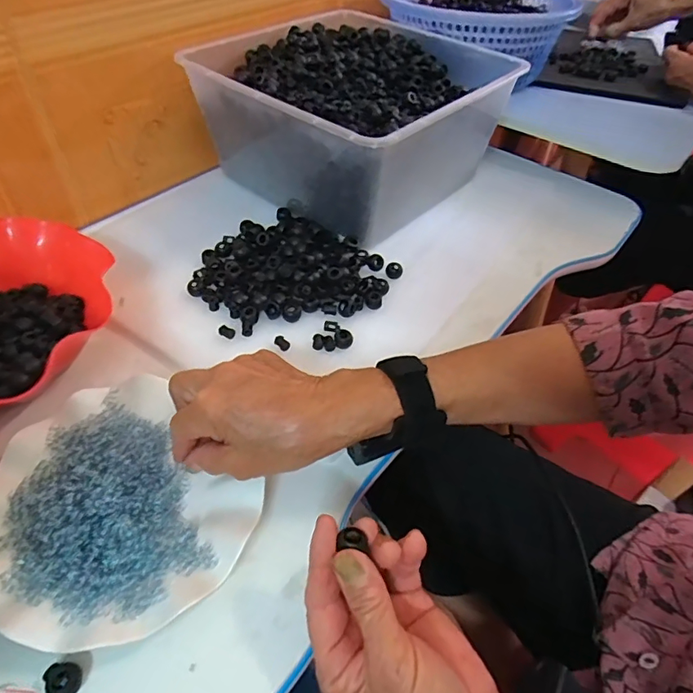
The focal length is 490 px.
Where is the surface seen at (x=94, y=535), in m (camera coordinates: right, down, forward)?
(-0.159, 0.118, 0.312)

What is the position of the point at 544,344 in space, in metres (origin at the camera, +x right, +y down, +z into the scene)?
(0.129, -0.001, 0.319)

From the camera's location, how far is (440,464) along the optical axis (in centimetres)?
51.7

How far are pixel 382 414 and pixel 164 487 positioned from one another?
16.8 cm

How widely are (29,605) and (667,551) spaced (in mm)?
482

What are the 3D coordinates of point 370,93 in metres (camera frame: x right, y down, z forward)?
(0.027, -0.293, 0.559)

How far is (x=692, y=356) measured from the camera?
283mm

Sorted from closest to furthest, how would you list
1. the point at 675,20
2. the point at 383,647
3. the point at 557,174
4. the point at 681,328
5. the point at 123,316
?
the point at 383,647
the point at 681,328
the point at 123,316
the point at 557,174
the point at 675,20

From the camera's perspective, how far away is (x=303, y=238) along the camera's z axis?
509 millimetres

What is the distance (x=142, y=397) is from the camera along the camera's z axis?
388mm

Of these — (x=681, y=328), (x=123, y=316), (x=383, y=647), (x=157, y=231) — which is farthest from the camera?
(x=157, y=231)

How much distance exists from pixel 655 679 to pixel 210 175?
661mm

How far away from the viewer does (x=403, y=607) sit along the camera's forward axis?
0.292 metres

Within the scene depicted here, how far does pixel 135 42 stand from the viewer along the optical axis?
1.649 ft

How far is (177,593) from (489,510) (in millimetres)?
323

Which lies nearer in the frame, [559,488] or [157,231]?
[559,488]

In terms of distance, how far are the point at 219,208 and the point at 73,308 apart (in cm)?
23.1

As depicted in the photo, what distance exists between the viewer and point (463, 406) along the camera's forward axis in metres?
0.316

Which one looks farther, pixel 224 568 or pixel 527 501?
pixel 527 501

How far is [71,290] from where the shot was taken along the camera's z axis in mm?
458

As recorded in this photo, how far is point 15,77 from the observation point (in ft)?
1.453

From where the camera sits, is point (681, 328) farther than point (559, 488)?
No

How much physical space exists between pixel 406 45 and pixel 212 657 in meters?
0.682
